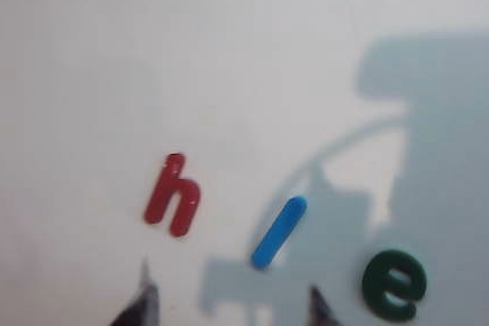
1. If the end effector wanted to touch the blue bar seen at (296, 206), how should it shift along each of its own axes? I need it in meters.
right 0.014, down 0.063, forward 0.090
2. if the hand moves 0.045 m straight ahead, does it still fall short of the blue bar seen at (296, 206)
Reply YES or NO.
YES
